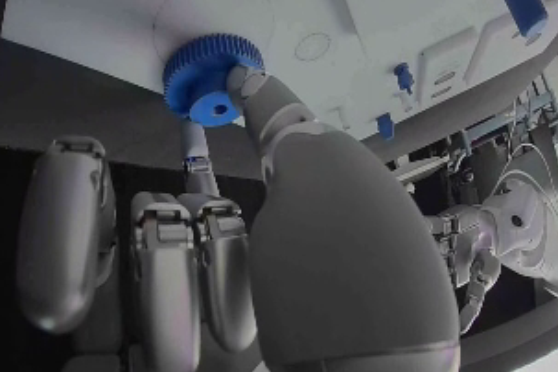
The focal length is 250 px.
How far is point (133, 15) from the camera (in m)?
0.091
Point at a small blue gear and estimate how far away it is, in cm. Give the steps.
Location: (196, 76)
Edge pixels: (188, 116), (230, 36)
Size in the image = sqrt((230 - 188)^2 + (116 - 36)^2) = 90 px
Real size ≈ 4.4 cm
Depth = focal length * real size / size in the image = 250 * 4.4 / 90 = 12.2 cm
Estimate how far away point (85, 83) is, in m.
0.120
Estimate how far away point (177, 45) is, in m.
0.115
